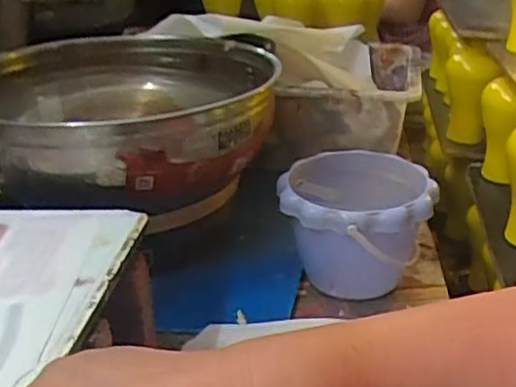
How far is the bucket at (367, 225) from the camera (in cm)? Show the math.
Opposite edges: (276, 194), (439, 194)
Real span ≈ 16.9 cm
Span in pixels = 439 − 276 = 163 px
Focal length ≈ 630 px
Depth = focal length × real span / span in pixels = 630 × 16.9 / 163 = 65.3 cm
